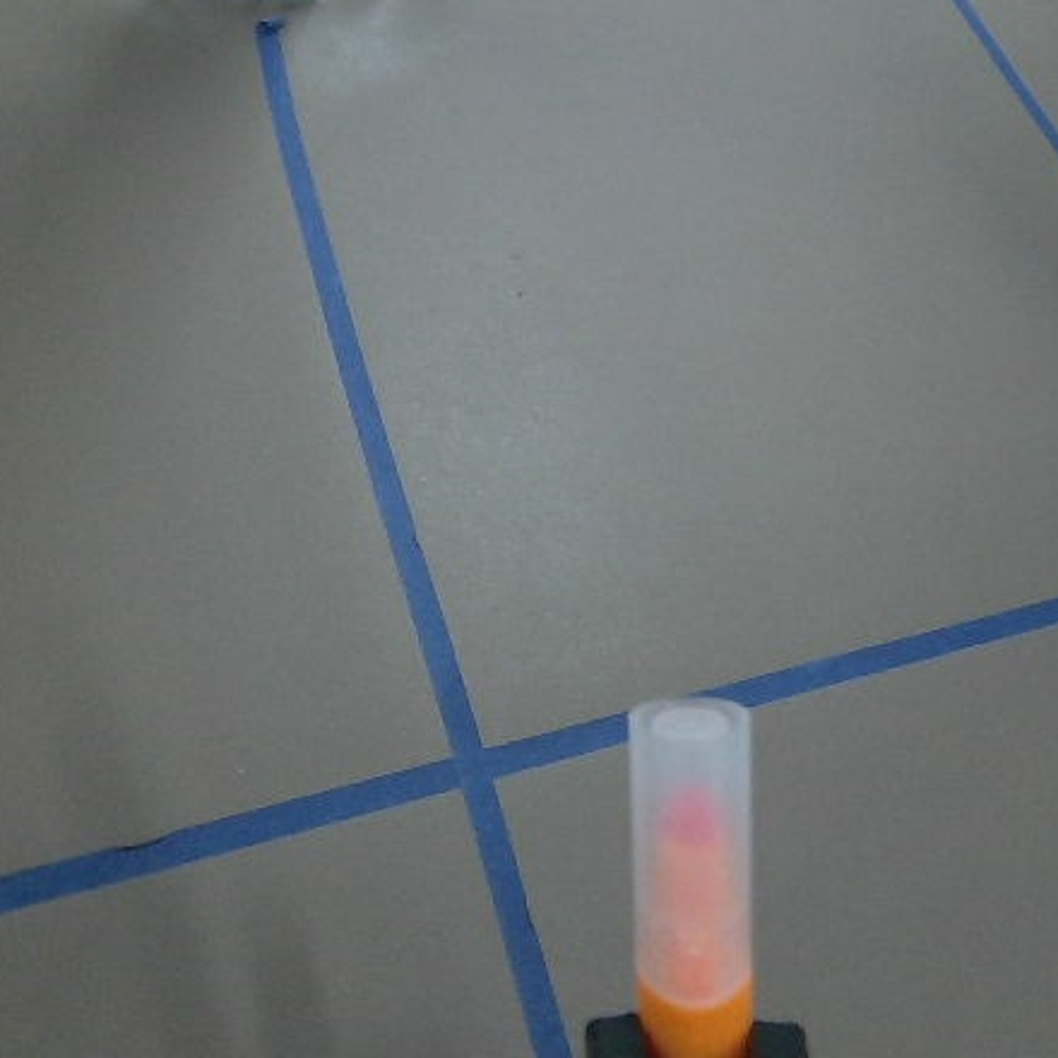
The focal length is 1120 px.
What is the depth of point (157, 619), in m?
0.353
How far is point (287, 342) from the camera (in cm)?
42.0
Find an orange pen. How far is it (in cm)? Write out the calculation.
Location: (691, 746)
Opposite edges: (636, 879), (749, 877)
Span in the image = √((749 − 636)² + (879 − 877)²) = 113 px
True span ≈ 1.6 cm
Distance from the camera = focal length × true span ÷ span in the image = 1120 × 1.6 ÷ 113 = 15.9 cm
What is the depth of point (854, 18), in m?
0.621
